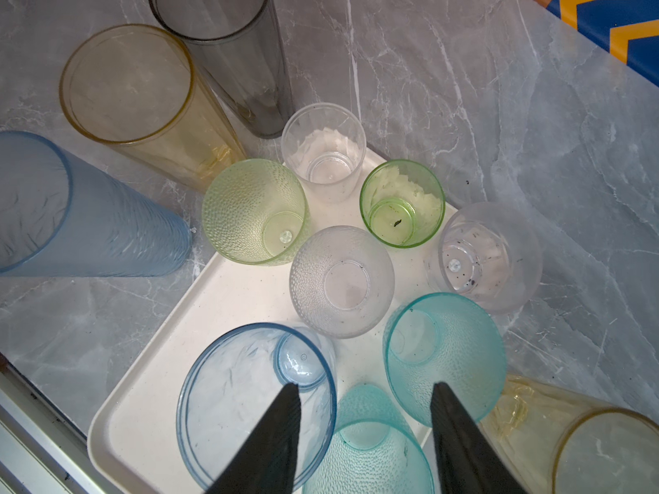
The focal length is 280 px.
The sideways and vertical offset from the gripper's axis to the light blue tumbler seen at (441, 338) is 5 centimetres to the right and 5 centimetres down.
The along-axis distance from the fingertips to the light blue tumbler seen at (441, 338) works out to 7 centimetres.
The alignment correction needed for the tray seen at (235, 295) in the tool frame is 14 centimetres to the left and 9 centimetres down.
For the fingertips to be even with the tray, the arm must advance 17 centimetres.
